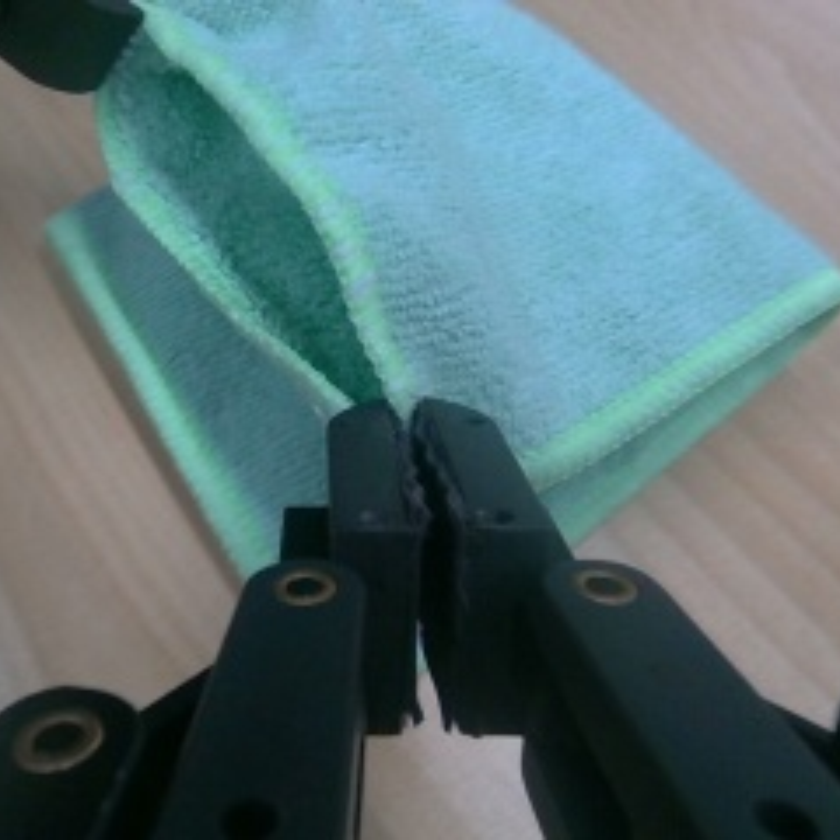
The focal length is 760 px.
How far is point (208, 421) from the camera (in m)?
0.155
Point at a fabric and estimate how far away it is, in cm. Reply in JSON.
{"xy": [407, 218], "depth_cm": 11.2}
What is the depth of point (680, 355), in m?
0.121
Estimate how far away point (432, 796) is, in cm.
12.9
